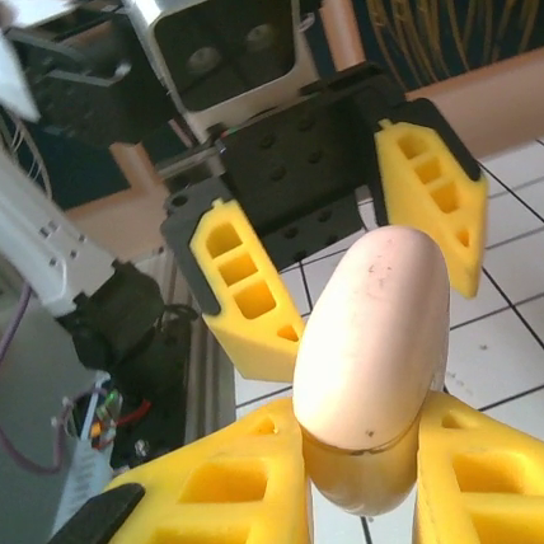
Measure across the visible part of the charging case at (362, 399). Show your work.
Actual size ≈ 5.1 cm
Edges: (336, 505), (405, 228)
Size in the image = √((405 - 336)² + (505 - 228)²) = 285 px
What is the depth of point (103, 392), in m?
0.571
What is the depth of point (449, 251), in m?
0.160
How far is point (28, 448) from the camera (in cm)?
53.5
